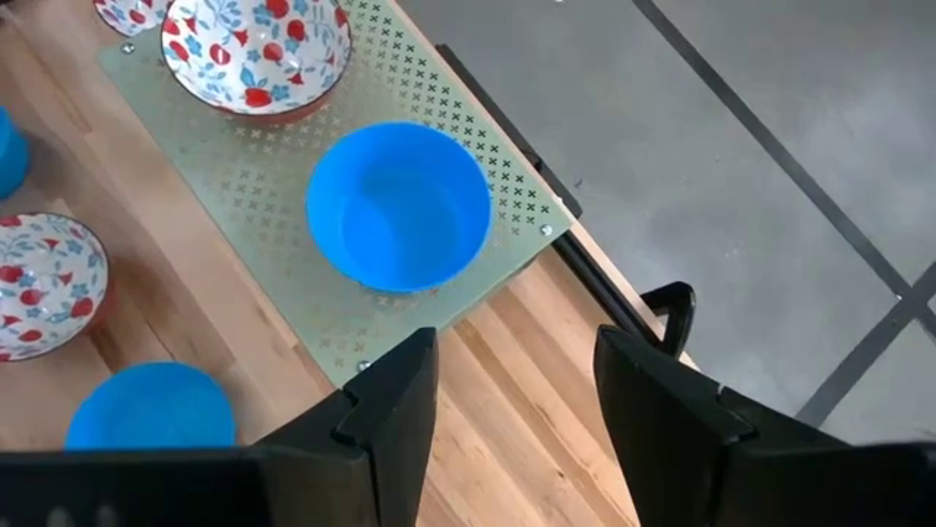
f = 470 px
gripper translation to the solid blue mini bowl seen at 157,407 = left by 29 centimetres, down by 20 centimetres, forward by 24 centimetres
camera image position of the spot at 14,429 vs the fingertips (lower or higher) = lower
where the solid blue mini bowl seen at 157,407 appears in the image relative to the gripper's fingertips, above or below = below
